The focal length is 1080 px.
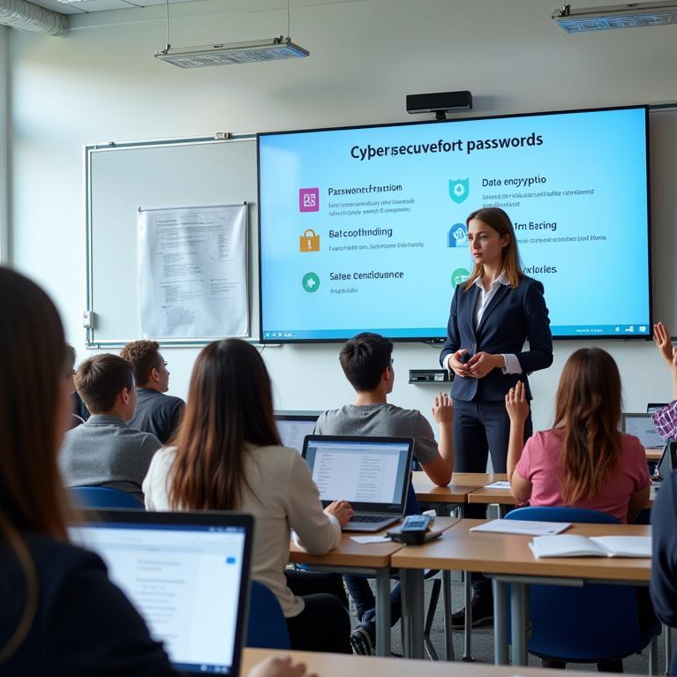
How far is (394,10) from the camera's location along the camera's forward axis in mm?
6757

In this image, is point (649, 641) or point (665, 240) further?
point (665, 240)

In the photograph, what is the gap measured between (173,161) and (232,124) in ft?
1.60

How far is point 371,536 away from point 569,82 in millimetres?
4024

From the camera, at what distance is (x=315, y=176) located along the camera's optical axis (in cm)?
687

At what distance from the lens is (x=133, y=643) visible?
1.03 meters

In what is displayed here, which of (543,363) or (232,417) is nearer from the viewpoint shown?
(232,417)

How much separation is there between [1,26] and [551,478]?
5.83 metres

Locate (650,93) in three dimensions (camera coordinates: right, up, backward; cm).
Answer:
(177, 139, -621)

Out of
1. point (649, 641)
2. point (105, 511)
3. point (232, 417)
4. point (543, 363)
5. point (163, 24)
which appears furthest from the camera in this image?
point (163, 24)

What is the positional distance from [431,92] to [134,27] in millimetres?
2169

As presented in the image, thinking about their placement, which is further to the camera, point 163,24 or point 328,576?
point 163,24

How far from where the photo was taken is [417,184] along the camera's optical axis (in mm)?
6636

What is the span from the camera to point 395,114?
675cm

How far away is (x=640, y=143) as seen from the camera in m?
6.15

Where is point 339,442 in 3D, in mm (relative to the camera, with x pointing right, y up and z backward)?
(3, -344, -3564)

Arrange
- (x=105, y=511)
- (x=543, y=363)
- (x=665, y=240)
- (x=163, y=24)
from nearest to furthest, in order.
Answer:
(x=105, y=511) → (x=543, y=363) → (x=665, y=240) → (x=163, y=24)

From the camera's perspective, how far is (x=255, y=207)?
7063 mm

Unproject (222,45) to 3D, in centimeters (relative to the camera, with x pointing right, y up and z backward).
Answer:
(-65, 165, -615)

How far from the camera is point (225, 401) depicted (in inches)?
101

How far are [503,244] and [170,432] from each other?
1.85 metres

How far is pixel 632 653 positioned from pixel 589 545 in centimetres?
47

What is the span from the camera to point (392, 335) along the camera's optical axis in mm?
6672
